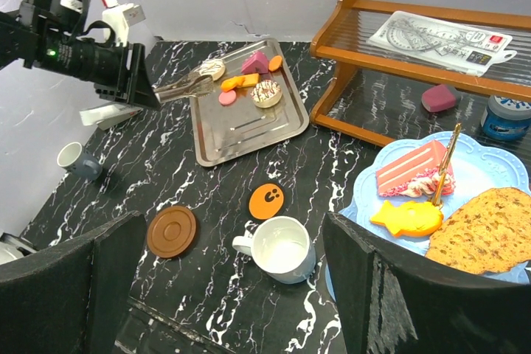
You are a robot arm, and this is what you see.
1. do i go right to grab the pink cake slice?
yes
2. How far ahead along the tool axis is the white mug from the TCP, in centimeters? Don't use digits.
sixteen centimetres
3. How far away from the viewer does the orange fish pastry sit, in centimeters? Don't use digits.
thirty centimetres
4. Find: distance between gripper tips and the cookie. (in centimeters) Don't use digits.
twenty-four centimetres
